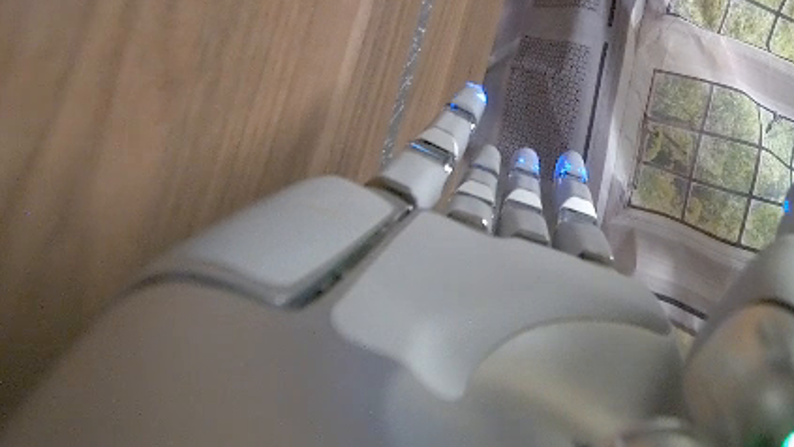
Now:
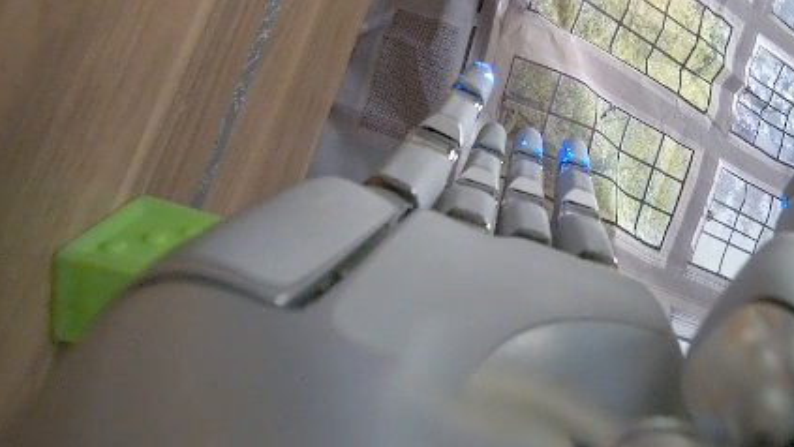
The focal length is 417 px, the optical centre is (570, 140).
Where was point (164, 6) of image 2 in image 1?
[308, 63]
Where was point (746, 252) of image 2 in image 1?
out of view
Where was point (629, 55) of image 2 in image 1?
[793, 51]
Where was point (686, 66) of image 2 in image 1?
out of view
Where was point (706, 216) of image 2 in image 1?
out of view
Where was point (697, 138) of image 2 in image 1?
out of view
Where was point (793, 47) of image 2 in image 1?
out of view
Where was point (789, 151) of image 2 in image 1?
out of view
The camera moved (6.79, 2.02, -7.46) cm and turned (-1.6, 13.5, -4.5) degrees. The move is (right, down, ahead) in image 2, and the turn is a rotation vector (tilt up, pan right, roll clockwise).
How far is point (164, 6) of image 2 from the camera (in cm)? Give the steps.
In image 1: (308, 63)
Lens distortion: small, but non-square pixels can throw off triangulation
Depth: about 22.2 cm
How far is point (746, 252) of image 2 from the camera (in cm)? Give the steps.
In image 1: out of view, so can't triangulate
Depth: about 76.3 cm
